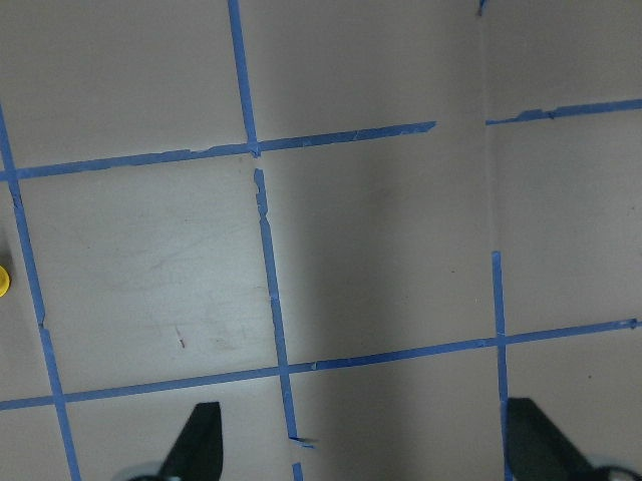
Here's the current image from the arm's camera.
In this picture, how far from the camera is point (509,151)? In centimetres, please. I'd estimate 48.5 cm.
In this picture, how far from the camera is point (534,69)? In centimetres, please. I'd estimate 47.3 cm.
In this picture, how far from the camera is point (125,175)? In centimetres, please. I'd estimate 46.7 cm.
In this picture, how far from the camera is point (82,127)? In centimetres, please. I'd estimate 45.7 cm.
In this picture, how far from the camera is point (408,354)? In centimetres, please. I'd estimate 51.5 cm.
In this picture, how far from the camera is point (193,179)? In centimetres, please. I'd estimate 47.2 cm.
